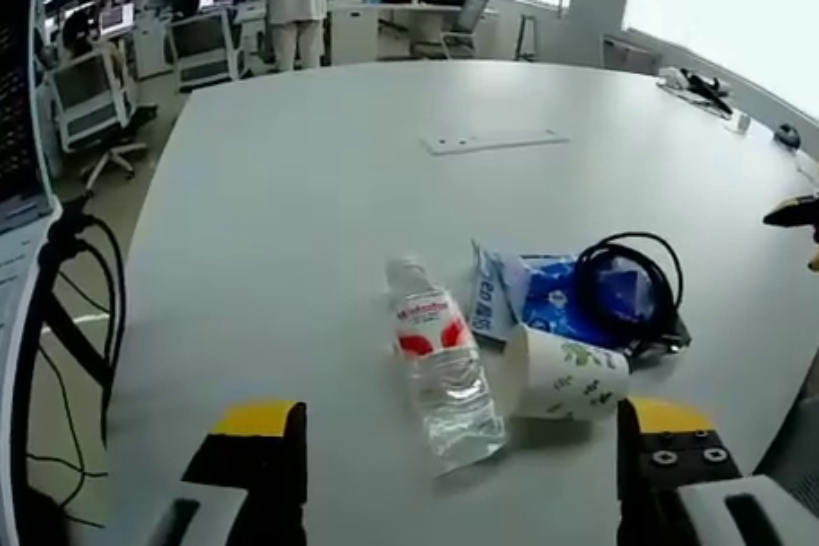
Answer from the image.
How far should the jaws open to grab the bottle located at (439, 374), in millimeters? 51 mm or so.
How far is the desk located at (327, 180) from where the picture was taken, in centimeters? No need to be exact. About 48 cm.
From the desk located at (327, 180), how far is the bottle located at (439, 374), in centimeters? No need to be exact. roughly 34 cm
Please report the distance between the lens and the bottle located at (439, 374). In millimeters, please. It's roughly 231 mm from the lens.
